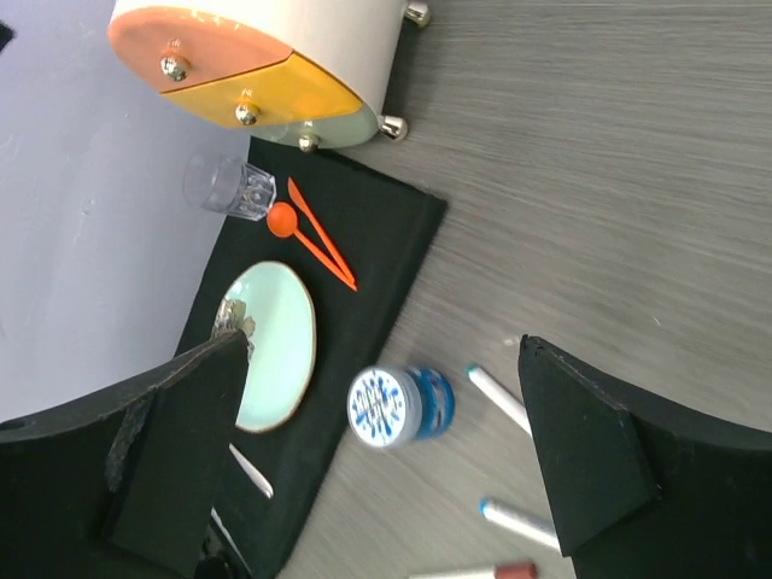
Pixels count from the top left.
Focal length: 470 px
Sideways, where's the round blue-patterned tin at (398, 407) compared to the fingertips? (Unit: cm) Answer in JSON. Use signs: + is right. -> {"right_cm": 1.1}
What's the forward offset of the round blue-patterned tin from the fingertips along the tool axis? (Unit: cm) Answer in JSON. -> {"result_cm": 8.3}
